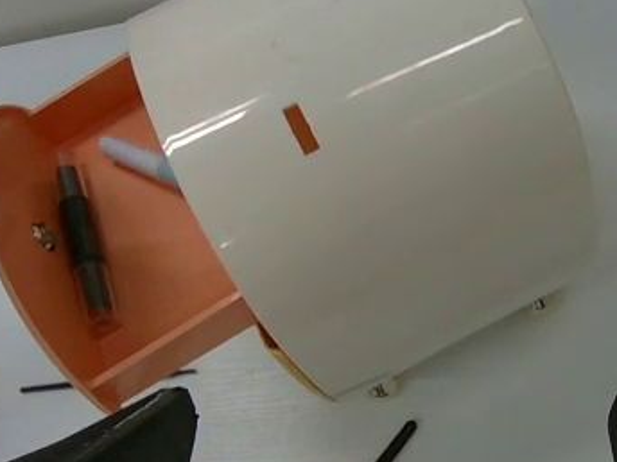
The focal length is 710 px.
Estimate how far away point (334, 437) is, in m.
0.491
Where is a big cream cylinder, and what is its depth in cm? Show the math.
Pixel: (357, 102)
Edges: (204, 228), (546, 51)
Apparent size = √((546 - 204)² + (228 - 51)²) = 385 px
Real size ≈ 16.0 cm
Depth = focal length × real size / apparent size = 710 × 16.0 / 385 = 29.5 cm
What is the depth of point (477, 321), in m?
0.382
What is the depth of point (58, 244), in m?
0.366
